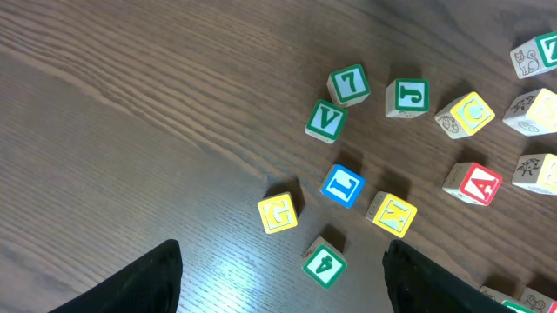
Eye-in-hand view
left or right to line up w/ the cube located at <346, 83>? Right
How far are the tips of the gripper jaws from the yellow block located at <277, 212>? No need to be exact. 6 inches
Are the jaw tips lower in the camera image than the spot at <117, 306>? No
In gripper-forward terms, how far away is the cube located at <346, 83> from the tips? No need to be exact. 8 inches
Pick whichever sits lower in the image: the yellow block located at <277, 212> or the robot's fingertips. The robot's fingertips
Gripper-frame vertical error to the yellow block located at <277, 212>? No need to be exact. Down by 3 inches
